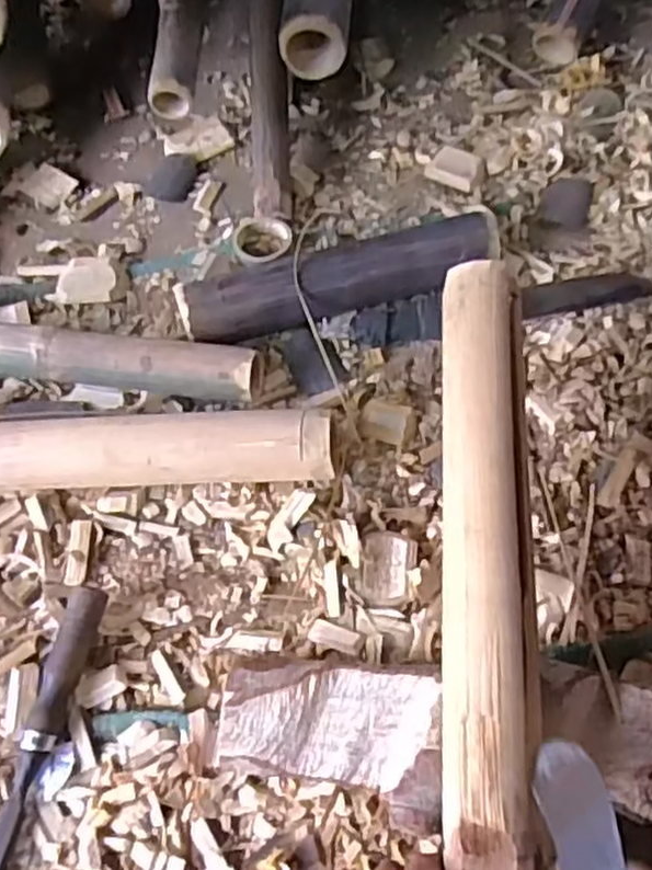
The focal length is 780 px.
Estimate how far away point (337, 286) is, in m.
0.633
